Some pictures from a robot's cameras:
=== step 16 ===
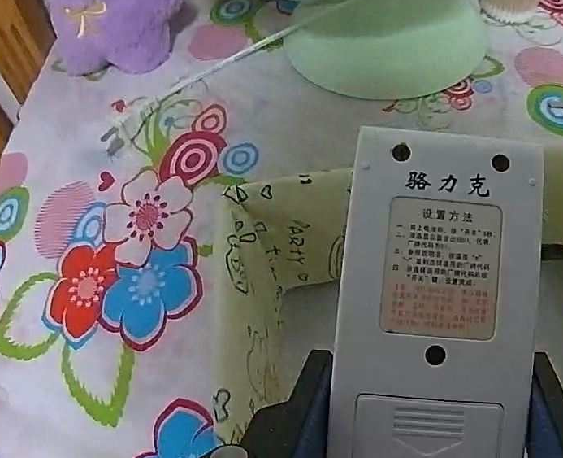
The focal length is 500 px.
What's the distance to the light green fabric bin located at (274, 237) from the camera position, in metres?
0.240 m

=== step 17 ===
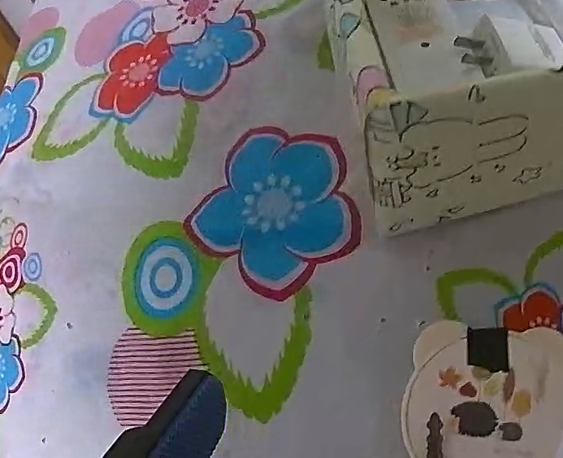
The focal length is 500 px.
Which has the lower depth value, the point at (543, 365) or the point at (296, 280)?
the point at (543, 365)

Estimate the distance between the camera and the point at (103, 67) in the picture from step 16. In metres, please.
0.448 m

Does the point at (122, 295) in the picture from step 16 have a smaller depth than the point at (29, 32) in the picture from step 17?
yes

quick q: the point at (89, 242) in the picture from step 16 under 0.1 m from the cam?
no

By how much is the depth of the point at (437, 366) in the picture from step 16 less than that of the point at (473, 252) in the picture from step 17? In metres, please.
0.116 m

